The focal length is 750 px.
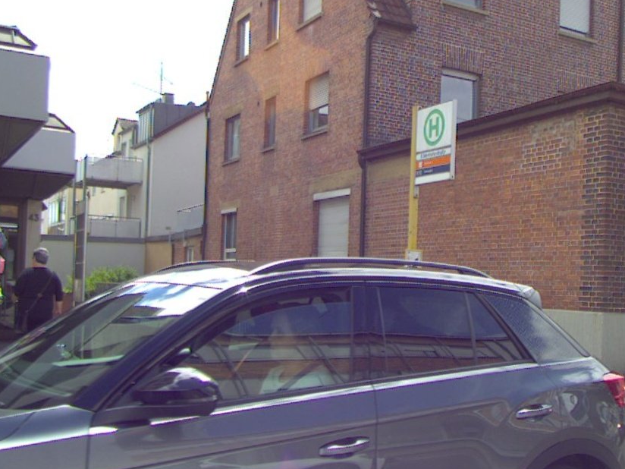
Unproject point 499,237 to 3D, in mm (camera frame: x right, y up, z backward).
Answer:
(3267, -64, -13042)

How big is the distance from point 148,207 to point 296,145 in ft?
49.6

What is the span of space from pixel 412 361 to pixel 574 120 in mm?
9283

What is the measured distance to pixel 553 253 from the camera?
11.9m

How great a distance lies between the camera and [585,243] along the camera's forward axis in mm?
11381

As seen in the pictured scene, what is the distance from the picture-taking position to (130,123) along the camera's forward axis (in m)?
36.3

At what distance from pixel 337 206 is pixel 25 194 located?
7390 millimetres

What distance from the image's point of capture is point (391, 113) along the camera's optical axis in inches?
686

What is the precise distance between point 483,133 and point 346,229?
16.3ft

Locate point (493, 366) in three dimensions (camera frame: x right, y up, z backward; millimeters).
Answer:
(771, -540, -3154)

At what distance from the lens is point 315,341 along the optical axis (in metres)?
4.14

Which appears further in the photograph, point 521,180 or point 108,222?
point 108,222

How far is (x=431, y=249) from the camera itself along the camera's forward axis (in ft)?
48.3

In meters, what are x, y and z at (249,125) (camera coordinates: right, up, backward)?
(-1.89, 3.17, -22.90)

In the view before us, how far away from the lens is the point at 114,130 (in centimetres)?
4452

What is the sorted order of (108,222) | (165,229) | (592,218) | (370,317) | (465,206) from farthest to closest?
1. (108,222)
2. (165,229)
3. (465,206)
4. (592,218)
5. (370,317)

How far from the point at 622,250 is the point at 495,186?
2.54 meters

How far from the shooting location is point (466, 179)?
13844mm

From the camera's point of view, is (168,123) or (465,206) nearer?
(465,206)

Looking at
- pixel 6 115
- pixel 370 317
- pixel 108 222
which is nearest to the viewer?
pixel 370 317

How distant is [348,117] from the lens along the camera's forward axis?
17723mm

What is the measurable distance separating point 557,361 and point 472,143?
34.9 ft

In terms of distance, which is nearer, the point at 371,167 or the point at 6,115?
the point at 6,115
